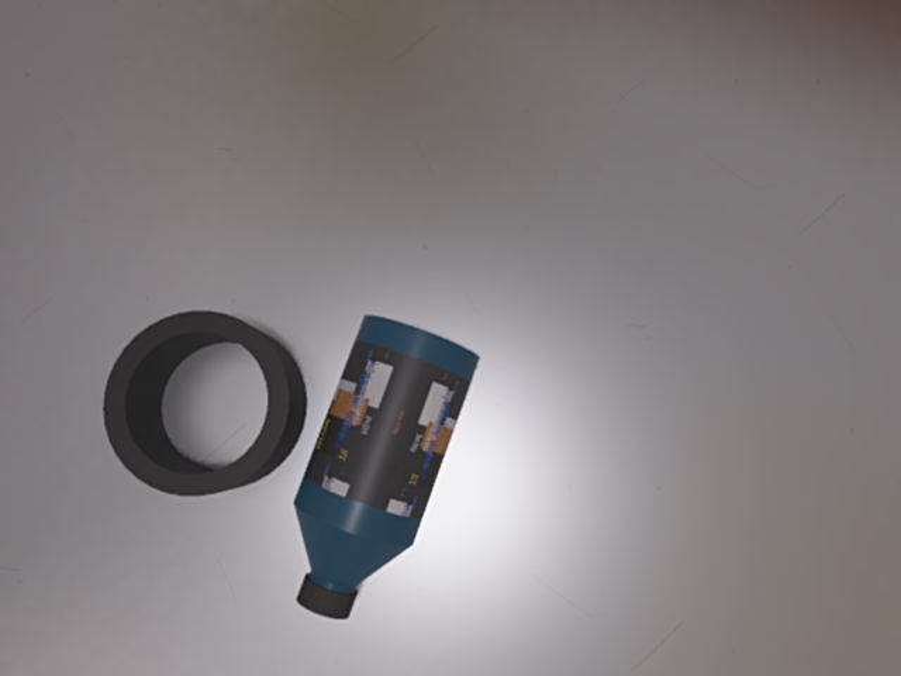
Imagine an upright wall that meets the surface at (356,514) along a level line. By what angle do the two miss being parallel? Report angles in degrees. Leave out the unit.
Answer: 85
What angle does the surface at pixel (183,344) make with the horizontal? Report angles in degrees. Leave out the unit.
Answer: 90
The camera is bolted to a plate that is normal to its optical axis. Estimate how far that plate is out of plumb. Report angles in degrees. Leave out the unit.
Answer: 82
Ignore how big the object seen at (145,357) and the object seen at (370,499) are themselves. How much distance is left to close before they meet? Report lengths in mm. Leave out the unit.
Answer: 16
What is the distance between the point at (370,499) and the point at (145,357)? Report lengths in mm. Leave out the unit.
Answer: 147
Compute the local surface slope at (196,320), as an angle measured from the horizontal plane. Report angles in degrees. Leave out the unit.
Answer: 0
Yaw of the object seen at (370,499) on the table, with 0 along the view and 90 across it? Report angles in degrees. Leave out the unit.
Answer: 19
